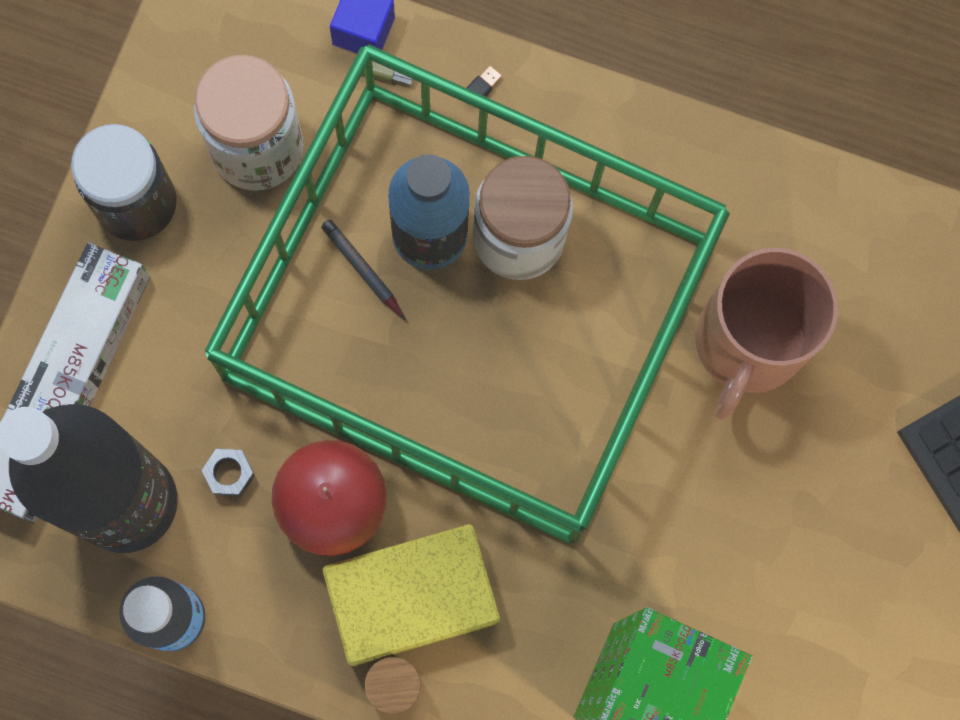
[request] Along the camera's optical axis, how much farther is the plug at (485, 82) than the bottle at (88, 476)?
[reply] By about 282 millimeters.
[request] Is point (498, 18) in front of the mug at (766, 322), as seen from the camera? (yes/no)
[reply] No
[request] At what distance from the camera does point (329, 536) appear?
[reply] That's 1139 millimeters.
